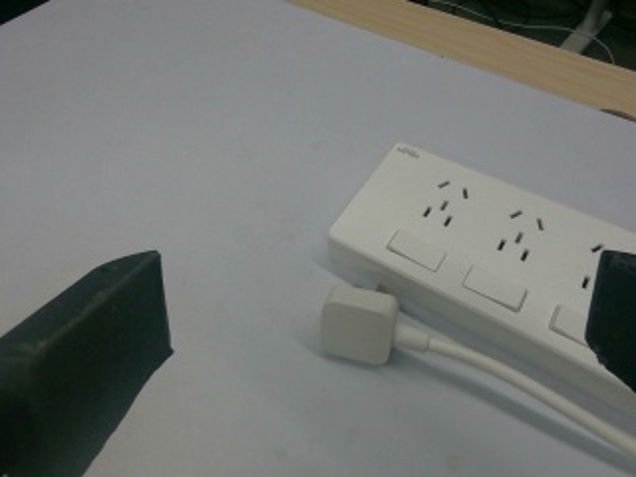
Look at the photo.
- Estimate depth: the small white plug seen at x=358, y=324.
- It's 20.7 centimetres away.
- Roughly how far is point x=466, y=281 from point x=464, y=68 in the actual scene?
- Just about 22.0 centimetres.
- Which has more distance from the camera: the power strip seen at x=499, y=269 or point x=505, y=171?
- The farther one is point x=505, y=171.
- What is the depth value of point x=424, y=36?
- 43.2 centimetres.
